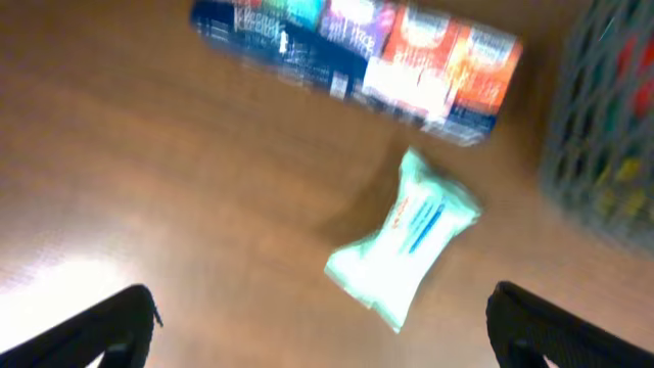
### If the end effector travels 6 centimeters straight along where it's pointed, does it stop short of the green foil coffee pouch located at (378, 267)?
Yes

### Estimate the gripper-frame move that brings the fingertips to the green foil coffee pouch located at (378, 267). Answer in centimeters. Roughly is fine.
Right by 4 centimeters; down by 11 centimeters; forward by 15 centimeters

